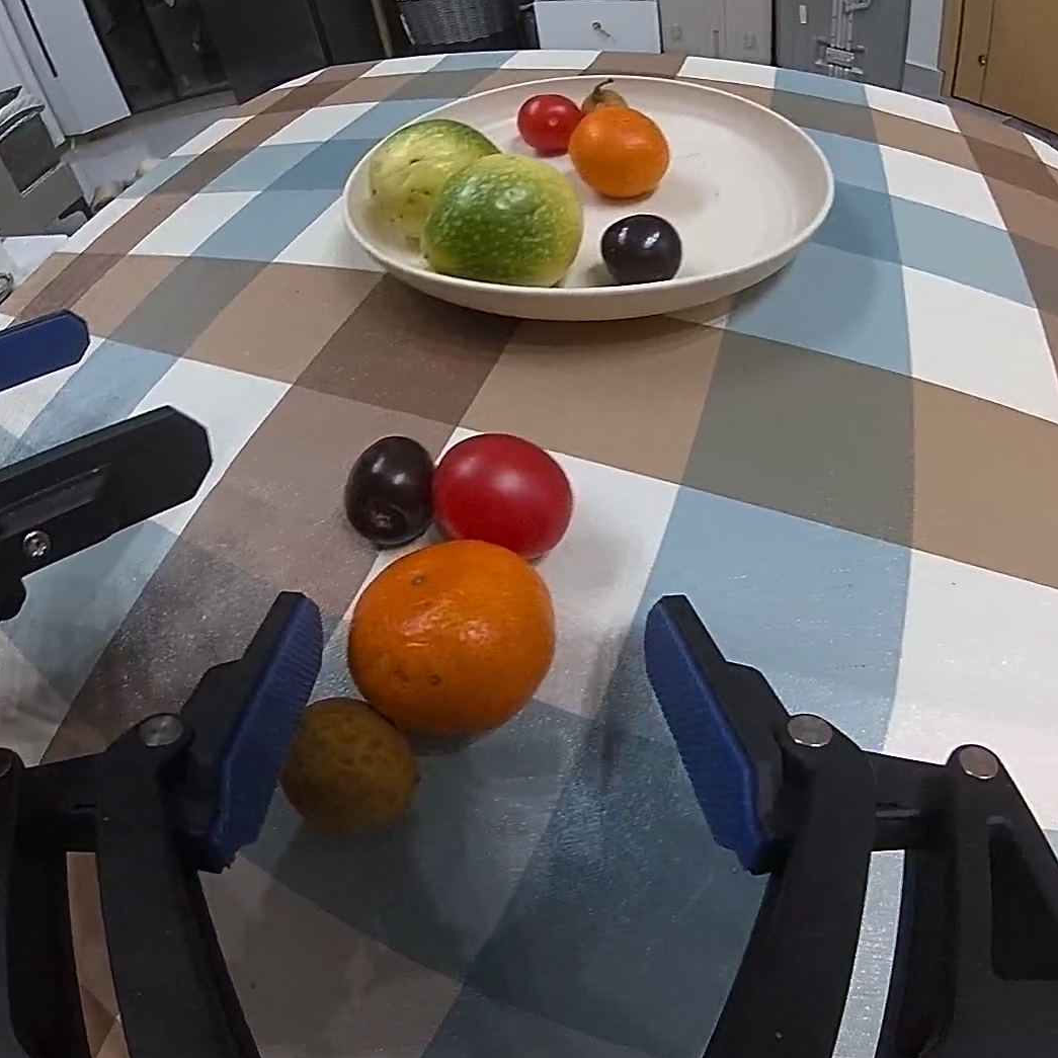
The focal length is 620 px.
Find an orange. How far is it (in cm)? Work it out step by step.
Position in the image: (454, 626)
Edges: (349, 637), (554, 637)
Size in the image = 554 - 349 = 205 px
Real size: about 3.8 cm
Distance from the camera = focal length * real size / size in the image = 620 * 3.8 / 205 = 11.5 cm
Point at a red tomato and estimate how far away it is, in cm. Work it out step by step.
Position in the image: (499, 489)
Edges: (434, 474), (571, 510)
Size in the image = sqrt((571 - 434)^2 + (510 - 474)^2) = 142 px
Real size: about 3.2 cm
Distance from the camera = focal length * real size / size in the image = 620 * 3.2 / 142 = 14.0 cm
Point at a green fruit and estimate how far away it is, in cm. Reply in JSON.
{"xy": [504, 220], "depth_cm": 17.2}
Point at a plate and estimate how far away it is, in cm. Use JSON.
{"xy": [746, 192], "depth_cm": 23.0}
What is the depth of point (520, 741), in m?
0.123
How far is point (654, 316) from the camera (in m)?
0.196
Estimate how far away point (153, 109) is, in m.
2.258
